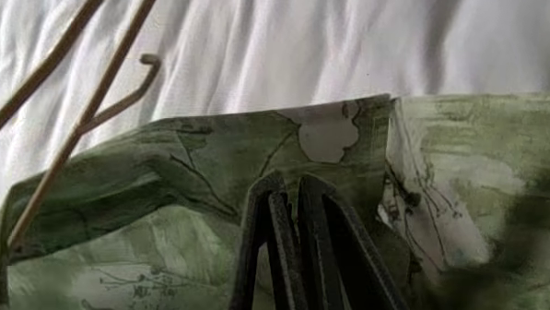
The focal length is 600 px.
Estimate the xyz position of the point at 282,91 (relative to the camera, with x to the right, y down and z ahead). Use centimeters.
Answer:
(0.4, -3.8, 36.8)

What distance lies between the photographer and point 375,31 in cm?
32.8

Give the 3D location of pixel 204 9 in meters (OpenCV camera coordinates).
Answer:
(-0.048, -0.098, 0.416)

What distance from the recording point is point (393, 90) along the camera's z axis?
31.9 cm

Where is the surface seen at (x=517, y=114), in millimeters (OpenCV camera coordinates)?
(99, -16, 249)

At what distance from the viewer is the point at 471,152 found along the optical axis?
0.257m

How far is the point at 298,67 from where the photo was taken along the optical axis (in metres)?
0.362

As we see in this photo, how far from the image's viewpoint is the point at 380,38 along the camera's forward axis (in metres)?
0.327

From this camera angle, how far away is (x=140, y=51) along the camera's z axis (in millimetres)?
453

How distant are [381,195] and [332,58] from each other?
0.104m

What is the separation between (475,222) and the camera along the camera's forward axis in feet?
0.808

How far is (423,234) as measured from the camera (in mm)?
256

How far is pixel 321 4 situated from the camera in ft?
1.152
